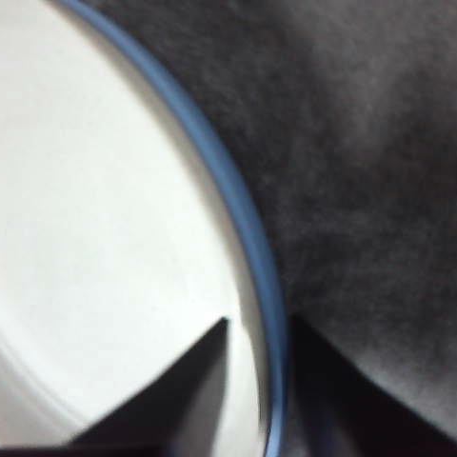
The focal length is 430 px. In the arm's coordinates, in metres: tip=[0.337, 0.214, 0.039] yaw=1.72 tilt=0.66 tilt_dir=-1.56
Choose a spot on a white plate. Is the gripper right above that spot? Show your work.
White plate: pixel (70, 239)
Where the gripper would land: (261, 330)
Offset right in the picture ≈ -0.083 m
Offset up in the picture ≈ 0.011 m
Picture right, in the arm's axes = (cos(yaw), sin(yaw)) = (cos(1.72), sin(1.72)) = (-0.149, 0.989)
Picture up, in the arm's axes = (-sin(yaw), cos(yaw)) = (-0.989, -0.149)
Move = offset right × picture right + offset up × picture up = -0.083 × (-0.149, 0.989) + 0.011 × (-0.989, -0.149) = (0.001, -0.084) m
Goal = tip + move = (0.337, 0.214) + (0.001, -0.084) = (0.338, 0.130) m
Distance to move = √(0.001² + (-0.084)²) = 0.084 m
Lined up (within 0.02 m)? 0.084 ≥ 0.02, so no
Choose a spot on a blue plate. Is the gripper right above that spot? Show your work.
Blue plate: pixel (250, 233)
Where the gripper would land: (261, 330)
Offset right in the picture ≈ -0.004 m
Offset up in the picture ≈ 0.028 m
Picture right, in the arm's axes = (cos(yaw), sin(yaw)) = (cos(1.72), sin(1.72)) = (-0.149, 0.989)
Picture up, in the arm's axes = (-sin(yaw), cos(yaw)) = (-0.989, -0.149)
Move = offset right × picture right + offset up × picture up = -0.004 × (-0.149, 0.989) + 0.028 × (-0.989, -0.149) = (-0.027, -0.008) m
Goal = tip + move = (0.337, 0.214) + (-0.027, -0.008) = (0.310, 0.206) m
Distance to move = √((-0.027)² + (-0.008)²) = 0.028 m
Lined up (within 0.02 m)? 0.028 ≥ 0.02, so no
